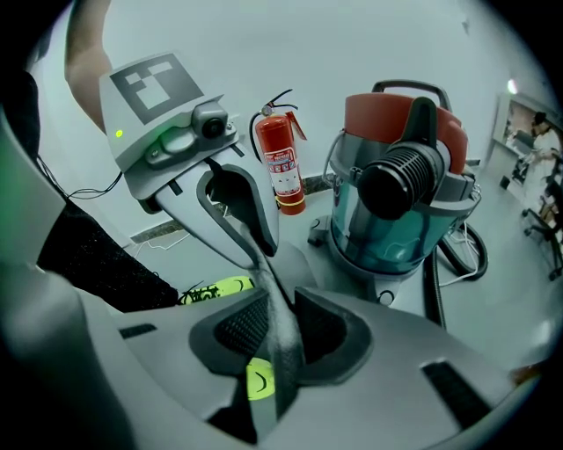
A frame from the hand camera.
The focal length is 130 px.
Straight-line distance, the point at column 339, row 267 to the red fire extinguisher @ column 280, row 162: 41 centimeters.
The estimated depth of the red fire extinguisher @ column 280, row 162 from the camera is 45 centimeters.
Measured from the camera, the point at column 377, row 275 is 27 centimeters away.
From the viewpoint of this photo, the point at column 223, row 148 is 11 centimeters away.
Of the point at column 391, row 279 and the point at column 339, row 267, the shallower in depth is the point at column 391, row 279.
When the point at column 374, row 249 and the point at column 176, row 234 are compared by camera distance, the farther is the point at column 176, row 234.
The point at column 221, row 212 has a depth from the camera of 71 centimeters.
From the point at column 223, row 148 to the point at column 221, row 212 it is 67 centimeters.
